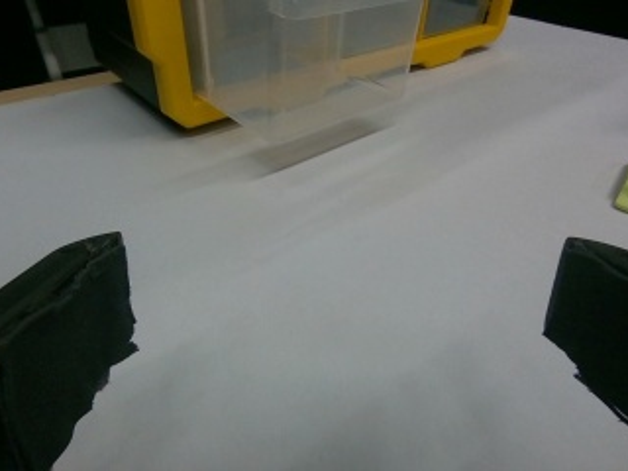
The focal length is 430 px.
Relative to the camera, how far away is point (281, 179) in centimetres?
25.3

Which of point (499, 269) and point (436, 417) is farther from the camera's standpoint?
point (499, 269)

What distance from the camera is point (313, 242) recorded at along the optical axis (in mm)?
210

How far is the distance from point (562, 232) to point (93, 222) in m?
0.242

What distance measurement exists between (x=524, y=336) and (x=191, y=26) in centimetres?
23.7

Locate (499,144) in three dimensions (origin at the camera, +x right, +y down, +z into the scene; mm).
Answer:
(129, -63, 300)

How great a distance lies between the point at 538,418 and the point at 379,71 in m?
0.207

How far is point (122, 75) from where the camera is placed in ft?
1.051

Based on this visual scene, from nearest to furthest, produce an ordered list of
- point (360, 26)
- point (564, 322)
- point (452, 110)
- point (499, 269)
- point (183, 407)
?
point (564, 322) < point (183, 407) < point (499, 269) < point (360, 26) < point (452, 110)

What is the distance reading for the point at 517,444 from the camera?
0.137 metres

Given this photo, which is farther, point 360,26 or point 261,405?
point 360,26

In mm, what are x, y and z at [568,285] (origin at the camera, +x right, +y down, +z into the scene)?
(50, 10, 86)

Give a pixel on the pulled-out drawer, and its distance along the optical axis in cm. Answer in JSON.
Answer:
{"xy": [314, 53], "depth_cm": 22.2}

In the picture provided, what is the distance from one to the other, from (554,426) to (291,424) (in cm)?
8.7

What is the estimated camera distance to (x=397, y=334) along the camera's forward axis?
16.8 centimetres

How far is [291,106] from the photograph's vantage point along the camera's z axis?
232 millimetres

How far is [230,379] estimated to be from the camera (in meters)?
0.149

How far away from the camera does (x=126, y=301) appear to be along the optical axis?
8.8cm
